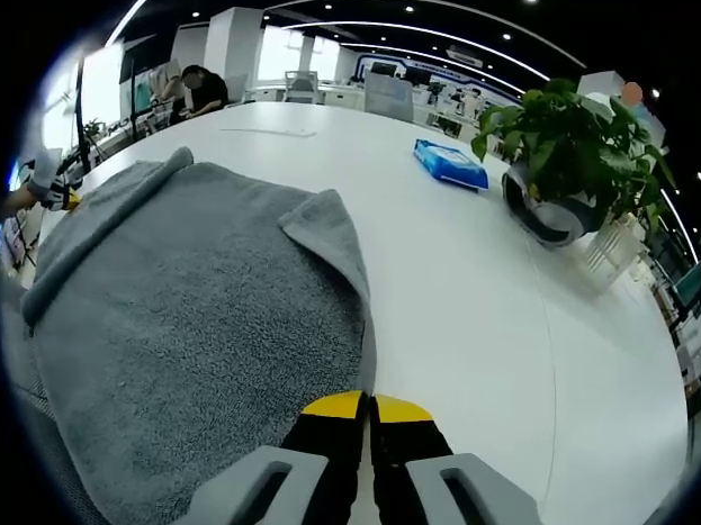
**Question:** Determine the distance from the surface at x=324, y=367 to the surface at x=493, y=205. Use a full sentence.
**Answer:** distance from the surface at x=324, y=367 to the surface at x=493, y=205 is roughly 369 mm

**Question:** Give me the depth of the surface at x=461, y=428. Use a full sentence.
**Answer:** Along the camera's viewing axis, the surface at x=461, y=428 is 97 mm out.

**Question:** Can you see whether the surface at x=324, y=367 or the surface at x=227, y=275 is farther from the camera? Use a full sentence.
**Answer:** As for the surface at x=324, y=367 and the surface at x=227, y=275, the farther away is the surface at x=227, y=275.

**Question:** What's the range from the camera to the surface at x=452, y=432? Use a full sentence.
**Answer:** The camera's distance to the surface at x=452, y=432 comes out to 96 mm.

